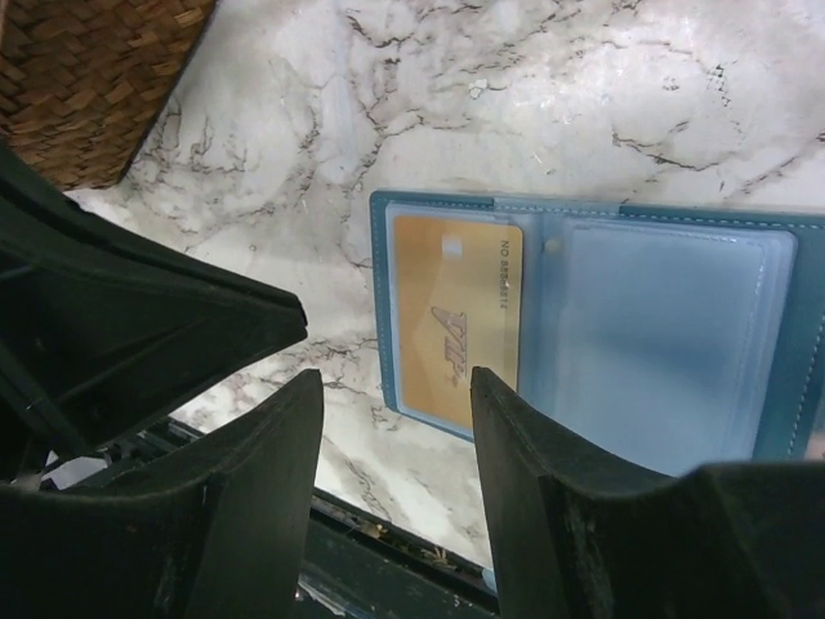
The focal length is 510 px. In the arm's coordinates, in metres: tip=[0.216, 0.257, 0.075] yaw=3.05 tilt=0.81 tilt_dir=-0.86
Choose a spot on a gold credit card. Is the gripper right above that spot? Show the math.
Gold credit card: at (456, 267)
Where the gripper would land: (484, 325)
Gap right in the picture ≈ -0.012 m
Gap up in the picture ≈ 0.020 m
Picture right, in the arm's axes = (cos(yaw), sin(yaw)) = (cos(3.05), sin(3.05)) = (-0.996, 0.091)
Picture up, in the arm's axes = (-sin(yaw), cos(yaw)) = (-0.091, -0.996)
Move = gap right × picture right + gap up × picture up = -0.012 × (-0.996, 0.091) + 0.020 × (-0.091, -0.996) = (0.010, -0.021) m
Goal = tip + move = (0.216, 0.257) + (0.010, -0.021) = (0.226, 0.236) m
Length of the move = √(0.010² + (-0.021)²) = 0.023 m
Lined up (within 0.02 m)? 0.023 ≥ 0.02, so no
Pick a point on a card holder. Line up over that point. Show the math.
Card holder: at (668, 338)
Where the gripper would land: (484, 325)
Gap right in the picture ≈ 0.061 m
Gap up in the picture ≈ 0.009 m, ignoring height (the point only appears below the landing spot because of the viewpoint)
Picture right, in the arm's axes = (cos(yaw), sin(yaw)) = (cos(3.05), sin(3.05)) = (-0.996, 0.091)
Picture up, in the arm's axes = (-sin(yaw), cos(yaw)) = (-0.091, -0.996)
Move = gap right × picture right + gap up × picture up = 0.061 × (-0.996, 0.091) + 0.009 × (-0.091, -0.996) = (-0.062, -0.003) m
Goal = tip + move = (0.216, 0.257) + (-0.062, -0.003) = (0.154, 0.254) m
Length of the move = √((-0.062)² + (-0.003)²) = 0.062 m
Lined up before moving (within 0.02 m)? 0.062 ≥ 0.02, so no
